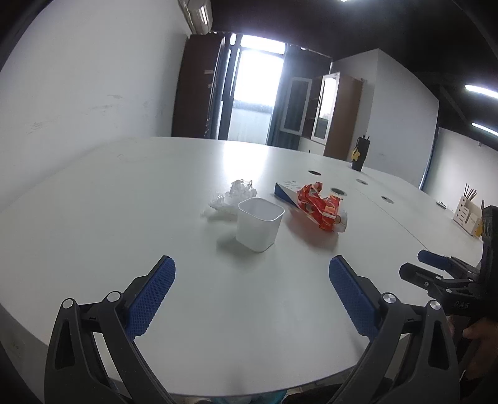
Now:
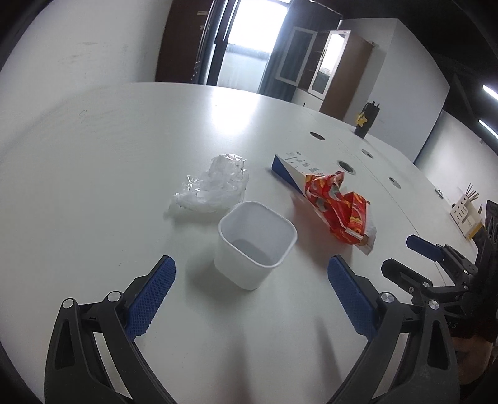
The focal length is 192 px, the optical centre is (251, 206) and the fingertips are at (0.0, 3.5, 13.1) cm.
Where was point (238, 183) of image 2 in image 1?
[249, 194]
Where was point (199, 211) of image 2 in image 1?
[225, 211]
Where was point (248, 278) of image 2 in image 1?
[258, 237]
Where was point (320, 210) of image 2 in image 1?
[309, 213]
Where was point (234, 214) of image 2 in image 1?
[247, 203]
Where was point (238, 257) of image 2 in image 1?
[250, 219]
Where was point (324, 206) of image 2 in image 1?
[311, 209]
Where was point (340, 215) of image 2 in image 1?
[318, 207]
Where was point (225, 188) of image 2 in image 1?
[241, 198]
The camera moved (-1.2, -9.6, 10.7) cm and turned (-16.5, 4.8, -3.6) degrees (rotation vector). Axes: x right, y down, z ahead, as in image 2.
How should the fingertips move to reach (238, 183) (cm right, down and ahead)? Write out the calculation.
Same point in image 1: (249, 194)
Lens distortion: small
Corrected for the turn = (249, 194) rotated by (16.5, -4.8, 3.6) degrees = (235, 135)
Disparity in y = 135 − 183 = -48 px
Pixels from centre = 135 − 206 = -71 px
Depth = (focal length × move down − pixels from centre × move ahead) ÷ disparity = (192 × (-9.6) − (-71) × 10.7) ÷ (-48) = (-1843.2 − (-759.7)) ÷ (-48) = -1083.5 ÷ (-48) = 22.6 cm
Right of the camera = (x − centre x) × depth ÷ focal length = (238 − 251) × 22.6 ÷ 192 = -1.5 cm
Down from the camera = (y − centre y) × depth ÷ focal length = (183 − 206) × 22.6 ÷ 192 = -2.7 cm
Offset = (right, down, depth) − fingertips = (-1.5, -2.7, 22.6) − (0.0, 3.5, 13.1) = (-1.5, -6.2, 9.5) cm
Between the fingers? no
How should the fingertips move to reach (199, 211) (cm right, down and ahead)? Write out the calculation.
Same point in image 1: (225, 211)
Lens distortion: small
Corrected for the turn = (225, 211) rotated by (16.5, -4.8, 3.6) degrees = (209, 152)
Disparity in y = 152 − 211 = -59 px
Pixels from centre = 152 − 206 = -54 px
Depth = (focal length × move down − pixels from centre × move ahead) ÷ disparity = (192 × (-9.6) − (-54) × 10.7) ÷ (-59) = (-1843.2 − (-577.8)) ÷ (-59) = -1265.4 ÷ (-59) = 21.4 cm
Right of the camera ≈ -6.0 cm
Down from the camera ≈ 0.5 cm
Offset = (right, down, depth) − fingertips = (-6.0, 0.5, 21.4) − (0.0, 3.5, 13.1) = (-6.0, -3.0, 8.3) cm
Between the fingers? no
